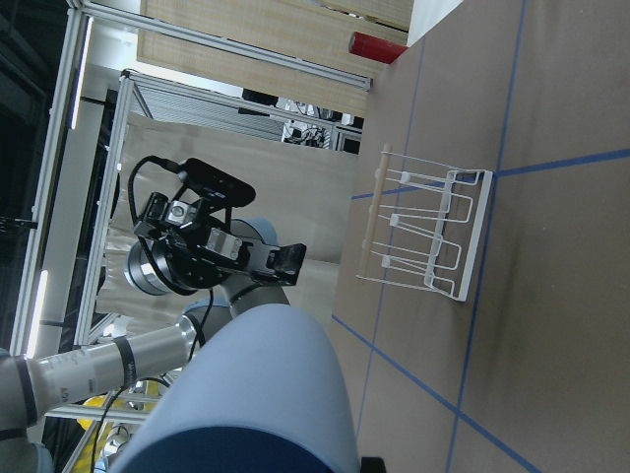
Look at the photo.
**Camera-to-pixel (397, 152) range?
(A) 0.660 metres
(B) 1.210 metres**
(B)

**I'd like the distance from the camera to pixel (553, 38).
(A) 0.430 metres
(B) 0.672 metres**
(B)

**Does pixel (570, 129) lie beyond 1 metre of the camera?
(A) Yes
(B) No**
(B)

